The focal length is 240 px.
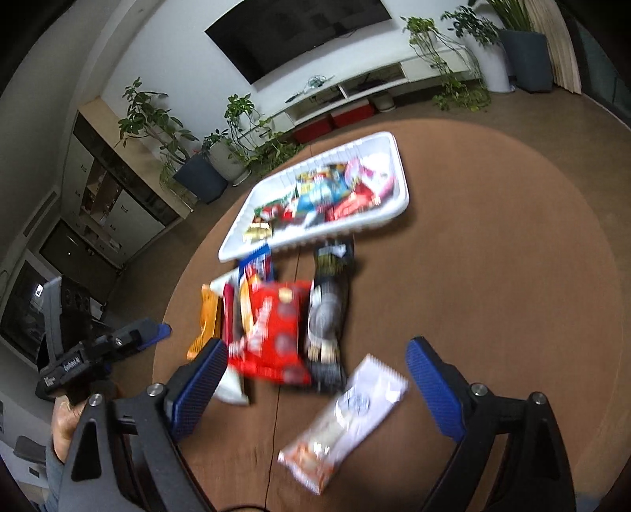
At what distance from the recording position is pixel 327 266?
218 mm

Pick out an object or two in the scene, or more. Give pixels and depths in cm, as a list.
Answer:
- white tray (400, 165): 24.8 cm
- dark packet (329, 311): 19.1 cm
- brown table (512, 275): 14.6 cm
- white packet (346, 423): 14.9 cm

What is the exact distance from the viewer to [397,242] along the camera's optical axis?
23.0cm

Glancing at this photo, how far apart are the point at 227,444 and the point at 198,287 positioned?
28.2 centimetres

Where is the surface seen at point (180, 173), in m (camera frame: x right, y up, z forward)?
(-1.438, 1.056, 2.111)

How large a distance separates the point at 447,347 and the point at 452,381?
0.09 metres

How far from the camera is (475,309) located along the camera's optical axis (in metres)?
0.15

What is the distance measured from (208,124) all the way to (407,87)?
190.1 cm

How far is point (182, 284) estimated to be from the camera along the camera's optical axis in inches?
17.43

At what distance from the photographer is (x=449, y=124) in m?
0.30

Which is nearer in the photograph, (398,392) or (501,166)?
(398,392)

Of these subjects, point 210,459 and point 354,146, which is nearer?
point 210,459

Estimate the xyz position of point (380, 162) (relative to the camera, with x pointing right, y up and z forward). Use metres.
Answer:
(0.095, 0.164, 0.326)

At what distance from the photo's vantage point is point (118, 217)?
2.90m

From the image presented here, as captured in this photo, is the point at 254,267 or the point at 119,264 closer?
the point at 254,267

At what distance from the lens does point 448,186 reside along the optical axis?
23.5cm

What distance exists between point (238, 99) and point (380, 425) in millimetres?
2439

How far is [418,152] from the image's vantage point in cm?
30.3
